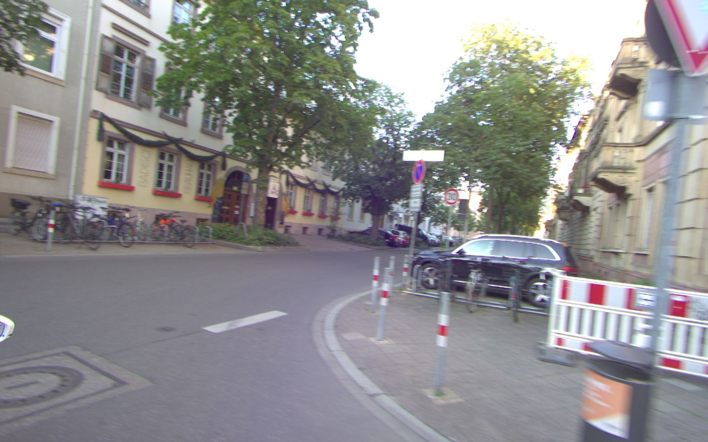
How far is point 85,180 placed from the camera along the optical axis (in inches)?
588

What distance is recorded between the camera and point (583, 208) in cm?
2299

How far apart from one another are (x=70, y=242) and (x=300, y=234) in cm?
1906

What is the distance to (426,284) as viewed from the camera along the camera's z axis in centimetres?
1031

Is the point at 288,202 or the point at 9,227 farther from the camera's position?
the point at 288,202

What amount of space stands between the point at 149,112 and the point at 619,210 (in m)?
20.7

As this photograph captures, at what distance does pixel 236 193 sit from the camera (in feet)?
74.8

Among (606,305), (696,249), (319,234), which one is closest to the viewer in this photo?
(606,305)

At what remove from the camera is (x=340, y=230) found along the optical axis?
3524 cm

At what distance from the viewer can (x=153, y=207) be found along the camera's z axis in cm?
1768

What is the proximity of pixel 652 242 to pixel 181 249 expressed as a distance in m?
14.8

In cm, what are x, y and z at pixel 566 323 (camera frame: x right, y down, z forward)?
(395, 169, 683)

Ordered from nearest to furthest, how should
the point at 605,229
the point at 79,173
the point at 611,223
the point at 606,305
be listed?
the point at 606,305
the point at 79,173
the point at 611,223
the point at 605,229

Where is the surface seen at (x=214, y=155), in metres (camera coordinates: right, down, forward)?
(-7.94, -4.09, 20.55)

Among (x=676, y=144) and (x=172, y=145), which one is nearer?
(x=676, y=144)

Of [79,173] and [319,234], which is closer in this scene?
[79,173]

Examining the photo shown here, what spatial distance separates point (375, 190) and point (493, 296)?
17101 mm

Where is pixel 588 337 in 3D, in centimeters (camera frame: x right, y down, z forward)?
(381, 168, 595)

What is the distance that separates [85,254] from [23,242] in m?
2.12

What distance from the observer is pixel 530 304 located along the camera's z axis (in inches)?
367

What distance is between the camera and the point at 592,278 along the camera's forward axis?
18051 millimetres

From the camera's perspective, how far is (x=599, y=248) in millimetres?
18039

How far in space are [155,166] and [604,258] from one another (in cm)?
2164
